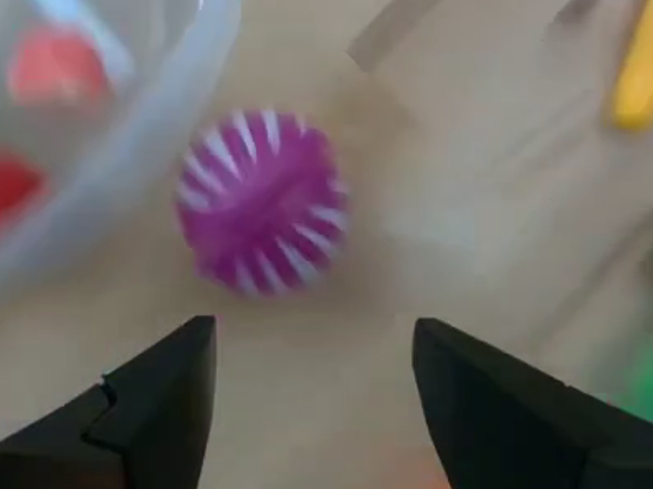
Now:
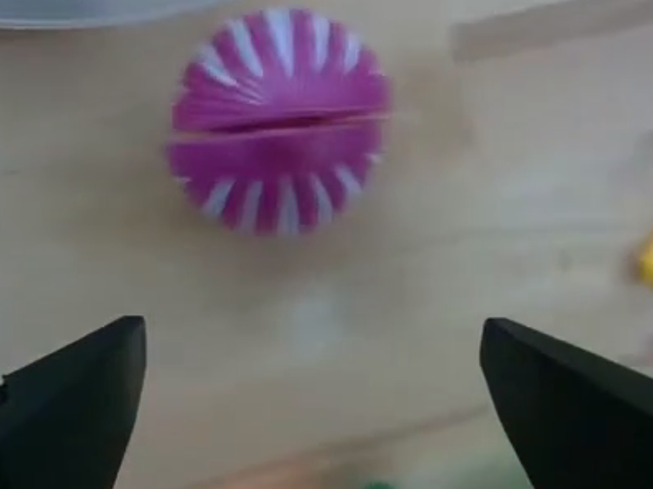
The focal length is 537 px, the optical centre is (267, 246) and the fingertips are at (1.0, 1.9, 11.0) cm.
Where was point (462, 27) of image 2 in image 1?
[353, 43]
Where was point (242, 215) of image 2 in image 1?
[266, 285]
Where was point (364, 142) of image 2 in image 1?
[324, 178]
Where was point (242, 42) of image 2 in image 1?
[199, 171]
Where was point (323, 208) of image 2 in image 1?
[323, 246]
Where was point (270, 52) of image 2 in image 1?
[219, 167]
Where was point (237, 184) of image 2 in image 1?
[249, 266]
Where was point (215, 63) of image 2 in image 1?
[191, 196]
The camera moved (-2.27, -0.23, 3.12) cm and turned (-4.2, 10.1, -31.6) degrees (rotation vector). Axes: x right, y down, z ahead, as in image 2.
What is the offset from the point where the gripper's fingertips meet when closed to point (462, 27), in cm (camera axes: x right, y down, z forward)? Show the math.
Match in image 1: (353, 43)
Lens distortion: small
Without the rotation = (353, 43) rotated by (4.2, -10.1, 31.6) degrees = (367, 56)
Shift in x = 367 - 462 = -95 px
Pixels from centre = 367 - 267 = 100 px
Depth = (focal length × move right - pixels from centre × move ahead) / shift = (537 × (-2.27) - 100 × 3.12) / (-95) = (-1218.99 - 312) / (-95) = -1530.99 / (-95) = 16.1 cm
Right of the camera = (x - centre x) × depth / focal length = (462 - 267) × 16.1 / 537 = 5.8 cm
Down from the camera = (y - centre y) × depth / focal length = (27 - 246) × 16.1 / 537 = -6.6 cm
Offset = (right, down, depth) - fingertips = (5.8, -6.6, 16.1) - (1.0, 1.9, 11.0) = (4.8, -8.5, 5.1) cm
Would closing now pinch that exact spot? no
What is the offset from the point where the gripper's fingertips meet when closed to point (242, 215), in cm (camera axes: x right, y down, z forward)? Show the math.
Match in image 1: (266, 285)
Lens distortion: small
Without the rotation = (266, 285) rotated by (4.2, -10.1, 31.6) degrees = (165, 216)
Shift in x = 165 - 242 = -77 px
Pixels from centre = 165 - 267 = -102 px
Depth = (focal length × move right - pixels from centre × move ahead) / shift = (537 × (-2.27) - (-102) × 3.12) / (-77) = (-1218.99 - (-318.24)) / (-77) = -900.75 / (-77) = 11.7 cm
Right of the camera = (x - centre x) × depth / focal length = (242 - 267) × 11.7 / 537 = -0.5 cm
Down from the camera = (y - centre y) × depth / focal length = (215 - 246) × 11.7 / 537 = -0.7 cm
Offset = (right, down, depth) - fingertips = (-0.5, -0.7, 11.7) - (1.0, 1.9, 11.0) = (-1.5, -2.6, 0.7) cm
Would closing now pinch that exact spot? no
